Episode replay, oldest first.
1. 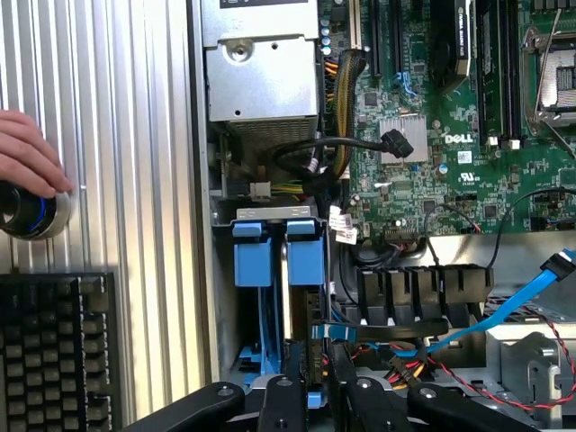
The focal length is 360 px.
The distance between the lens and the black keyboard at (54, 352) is 351 millimeters.
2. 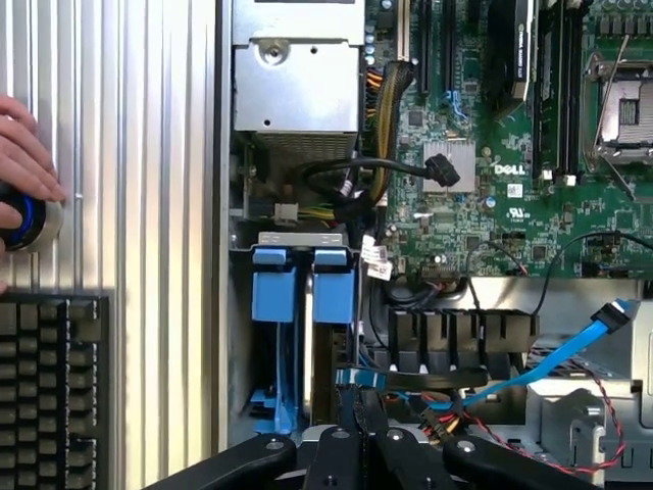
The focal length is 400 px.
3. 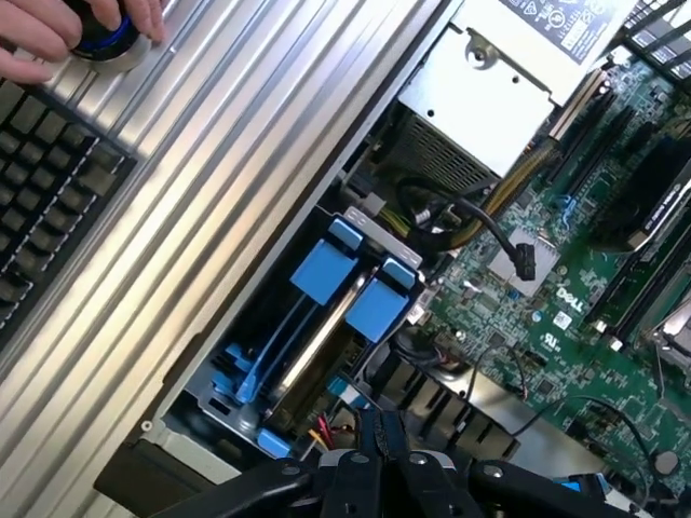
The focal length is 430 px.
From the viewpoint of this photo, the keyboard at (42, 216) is 326 millimeters away.
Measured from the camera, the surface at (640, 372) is 361 millimeters away.
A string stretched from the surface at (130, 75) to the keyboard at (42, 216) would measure 136 millimeters.
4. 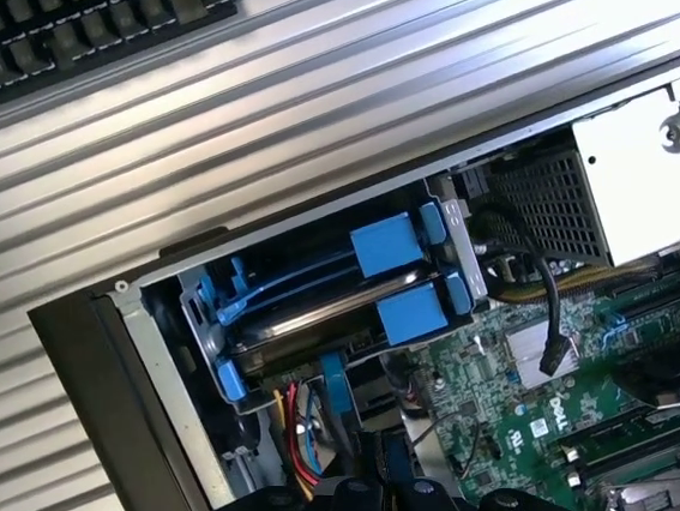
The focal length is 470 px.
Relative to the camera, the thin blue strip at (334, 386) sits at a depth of 200 millimeters.
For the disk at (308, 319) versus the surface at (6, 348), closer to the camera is the disk at (308, 319).
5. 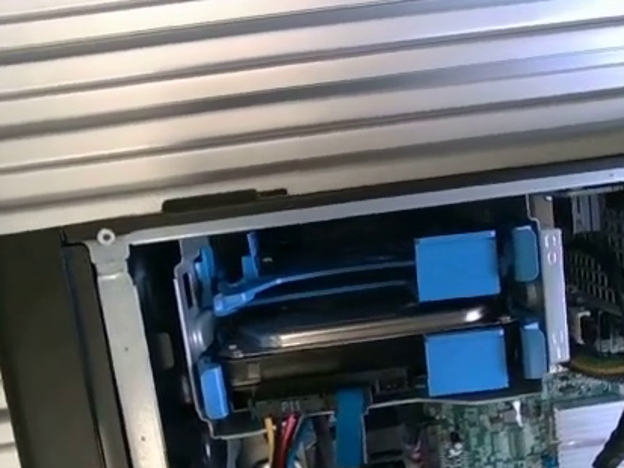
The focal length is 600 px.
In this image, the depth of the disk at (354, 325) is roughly 199 millimeters.
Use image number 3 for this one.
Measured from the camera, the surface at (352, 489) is 84 millimeters away.
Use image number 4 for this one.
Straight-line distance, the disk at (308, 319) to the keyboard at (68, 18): 266 millimeters.
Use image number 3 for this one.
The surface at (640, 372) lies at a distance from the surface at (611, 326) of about 72 millimeters.
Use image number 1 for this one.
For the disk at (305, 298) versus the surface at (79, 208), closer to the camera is the disk at (305, 298).
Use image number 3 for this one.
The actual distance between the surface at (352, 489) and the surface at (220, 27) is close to 381 millimeters.
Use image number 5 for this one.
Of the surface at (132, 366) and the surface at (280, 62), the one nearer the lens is the surface at (132, 366).
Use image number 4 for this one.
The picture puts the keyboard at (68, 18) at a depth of 311 millimeters.
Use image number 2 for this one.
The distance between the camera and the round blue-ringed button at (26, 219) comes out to 345 millimeters.
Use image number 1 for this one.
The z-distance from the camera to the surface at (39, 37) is 383 millimeters.
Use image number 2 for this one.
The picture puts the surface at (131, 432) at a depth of 379 millimeters.
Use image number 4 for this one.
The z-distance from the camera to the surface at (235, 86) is 347 millimeters.
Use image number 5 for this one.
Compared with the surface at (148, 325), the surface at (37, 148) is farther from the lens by 170 millimeters.
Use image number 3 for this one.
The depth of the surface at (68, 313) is 360 millimeters.
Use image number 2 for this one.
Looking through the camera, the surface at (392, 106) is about 267 millimeters away.
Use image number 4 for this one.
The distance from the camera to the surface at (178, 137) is 349 millimeters.
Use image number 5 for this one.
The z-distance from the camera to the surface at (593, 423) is 321 millimeters.
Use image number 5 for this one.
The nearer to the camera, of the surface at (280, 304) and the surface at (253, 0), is the surface at (280, 304).
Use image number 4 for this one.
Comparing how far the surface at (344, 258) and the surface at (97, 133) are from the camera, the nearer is the surface at (344, 258).
